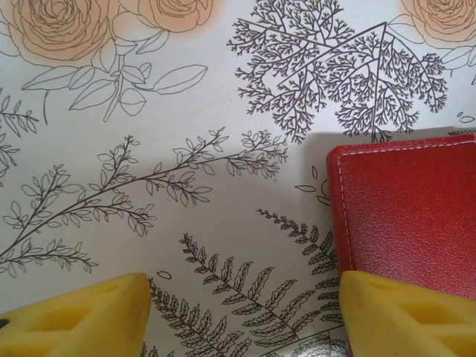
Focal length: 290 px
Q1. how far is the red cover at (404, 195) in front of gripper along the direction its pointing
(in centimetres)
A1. 1.9 cm

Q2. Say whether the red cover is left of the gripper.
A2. no

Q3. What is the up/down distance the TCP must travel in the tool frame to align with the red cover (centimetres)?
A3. up: 2.3 cm

